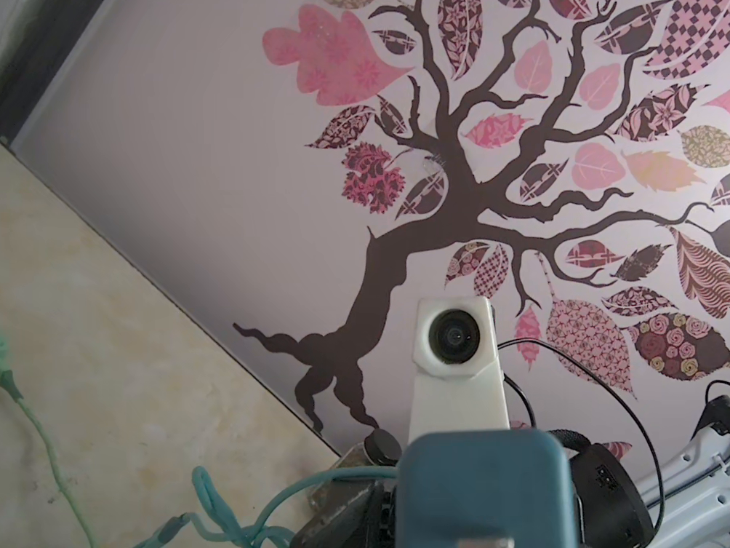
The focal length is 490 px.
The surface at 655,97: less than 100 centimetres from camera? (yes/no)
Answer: Yes
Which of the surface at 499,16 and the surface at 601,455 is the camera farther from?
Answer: The surface at 499,16
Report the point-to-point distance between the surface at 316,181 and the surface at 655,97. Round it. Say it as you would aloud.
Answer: Forty-five centimetres
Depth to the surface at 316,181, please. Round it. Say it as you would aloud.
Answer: Sixty-nine centimetres
